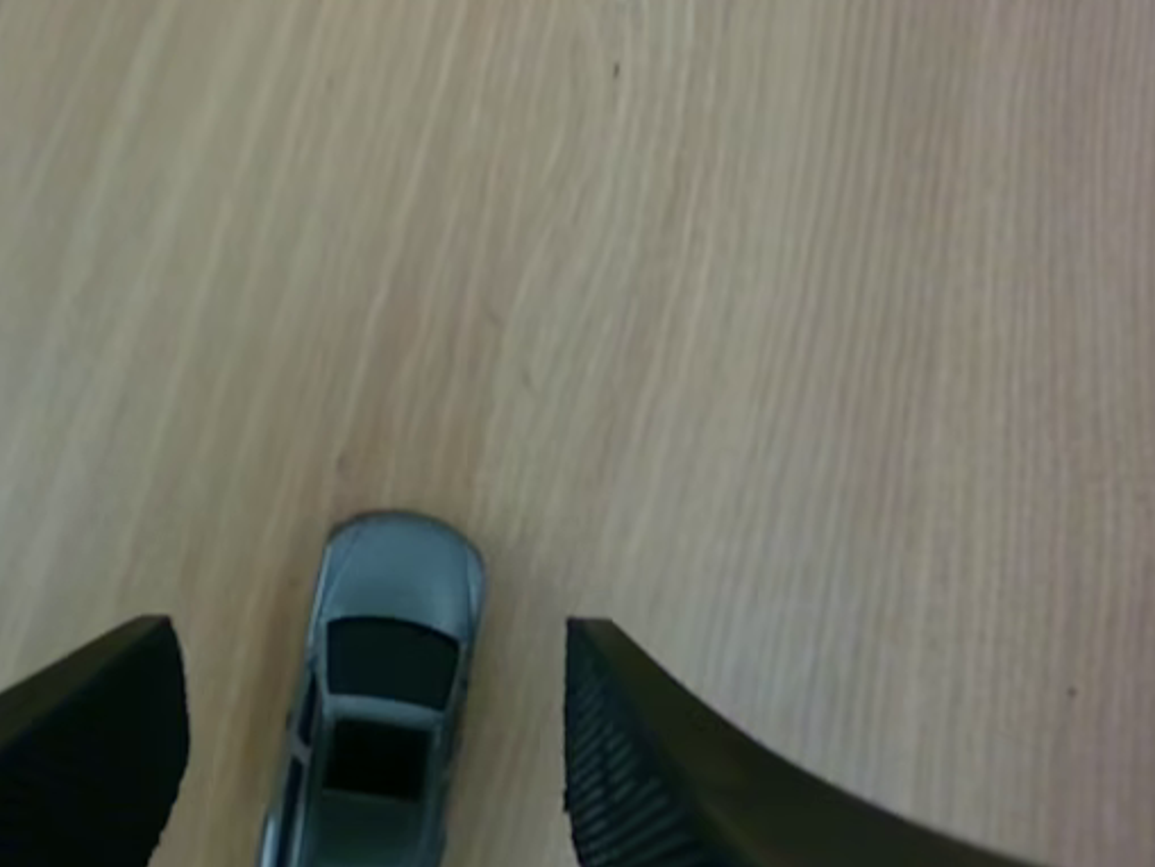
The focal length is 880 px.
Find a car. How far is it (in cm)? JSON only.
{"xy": [375, 756], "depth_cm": 12.5}
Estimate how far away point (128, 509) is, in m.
0.148
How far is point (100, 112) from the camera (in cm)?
15.9
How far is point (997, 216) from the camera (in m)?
0.178
